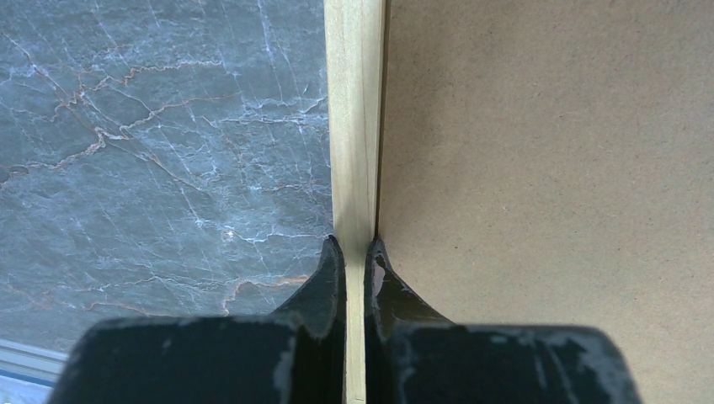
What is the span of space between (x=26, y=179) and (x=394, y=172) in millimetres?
177

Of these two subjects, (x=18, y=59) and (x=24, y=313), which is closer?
(x=18, y=59)

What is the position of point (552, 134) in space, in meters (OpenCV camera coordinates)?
(0.062, -0.022, 0.118)

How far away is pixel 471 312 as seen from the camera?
176 mm

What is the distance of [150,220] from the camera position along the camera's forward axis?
176 mm

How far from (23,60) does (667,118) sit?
221 mm

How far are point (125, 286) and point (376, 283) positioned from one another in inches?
7.48

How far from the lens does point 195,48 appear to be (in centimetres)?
12.1

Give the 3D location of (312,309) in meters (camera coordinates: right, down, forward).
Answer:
(-0.011, 0.023, 0.080)

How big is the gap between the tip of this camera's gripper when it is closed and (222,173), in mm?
64

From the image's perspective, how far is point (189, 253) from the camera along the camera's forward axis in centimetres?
18.6

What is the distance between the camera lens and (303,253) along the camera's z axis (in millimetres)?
172

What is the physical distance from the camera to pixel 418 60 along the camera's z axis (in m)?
0.111

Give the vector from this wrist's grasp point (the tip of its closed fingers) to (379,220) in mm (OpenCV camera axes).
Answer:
(9, -12, 2)

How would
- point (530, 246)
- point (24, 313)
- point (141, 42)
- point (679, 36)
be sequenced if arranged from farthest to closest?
point (24, 313) → point (530, 246) → point (141, 42) → point (679, 36)

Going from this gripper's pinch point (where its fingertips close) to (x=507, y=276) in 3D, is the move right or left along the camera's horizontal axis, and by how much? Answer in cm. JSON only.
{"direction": "right", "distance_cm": 6.5}

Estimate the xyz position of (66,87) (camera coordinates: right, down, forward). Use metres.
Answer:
(-0.114, -0.044, 0.138)

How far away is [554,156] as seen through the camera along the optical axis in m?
0.122

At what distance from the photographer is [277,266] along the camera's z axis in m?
0.181

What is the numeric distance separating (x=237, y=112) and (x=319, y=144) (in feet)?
0.106

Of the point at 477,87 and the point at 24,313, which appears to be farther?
the point at 24,313

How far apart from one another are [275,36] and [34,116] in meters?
0.115

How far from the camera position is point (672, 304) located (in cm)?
15.1

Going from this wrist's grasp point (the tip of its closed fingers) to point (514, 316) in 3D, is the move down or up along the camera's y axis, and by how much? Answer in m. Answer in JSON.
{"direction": "down", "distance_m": 0.036}

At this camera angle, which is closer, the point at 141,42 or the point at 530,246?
the point at 141,42

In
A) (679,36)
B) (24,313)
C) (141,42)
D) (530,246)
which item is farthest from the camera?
(24,313)

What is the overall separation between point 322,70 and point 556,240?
109 millimetres
